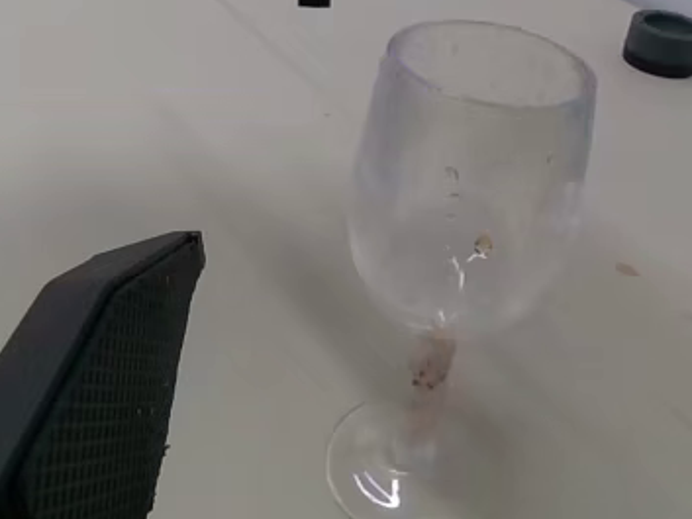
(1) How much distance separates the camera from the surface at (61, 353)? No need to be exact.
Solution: 7 centimeters
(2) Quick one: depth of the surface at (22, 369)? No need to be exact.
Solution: 7 centimeters
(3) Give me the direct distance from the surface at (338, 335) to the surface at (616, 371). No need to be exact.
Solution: 13 centimeters
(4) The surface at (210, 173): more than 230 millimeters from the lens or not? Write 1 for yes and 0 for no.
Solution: 1
